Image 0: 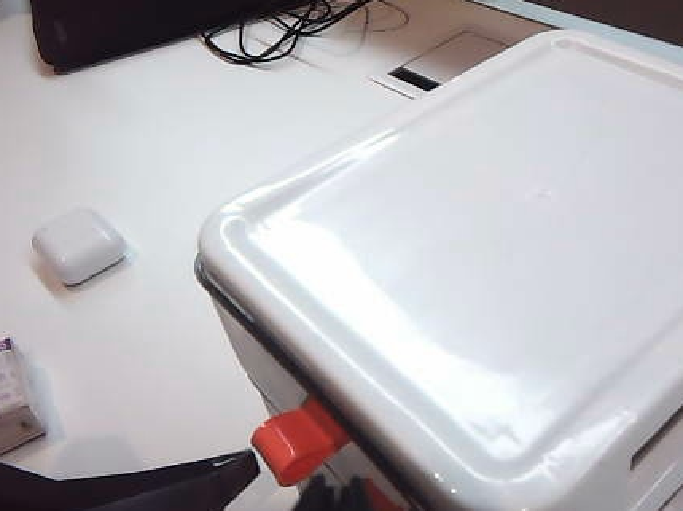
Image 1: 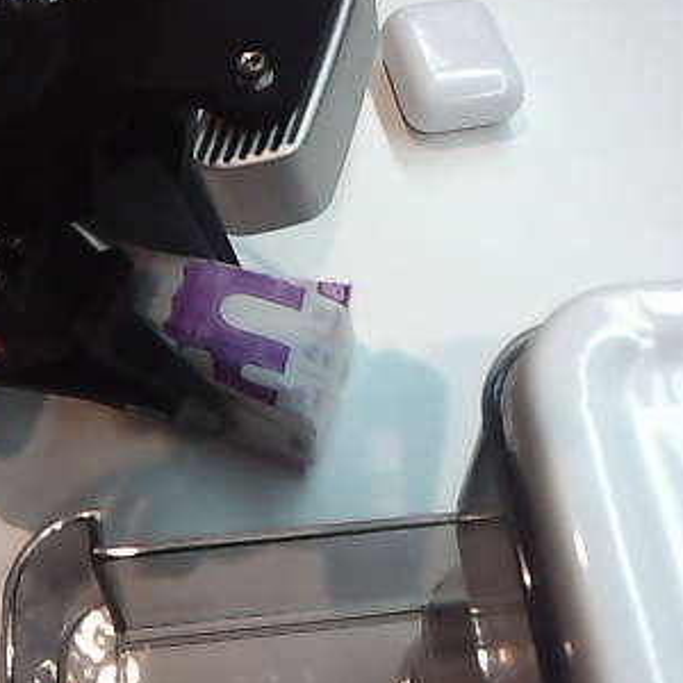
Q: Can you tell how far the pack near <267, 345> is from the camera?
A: 265 millimeters
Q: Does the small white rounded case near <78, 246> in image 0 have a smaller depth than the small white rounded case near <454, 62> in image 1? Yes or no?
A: no
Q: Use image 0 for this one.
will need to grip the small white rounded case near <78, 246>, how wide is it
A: 42 millimeters
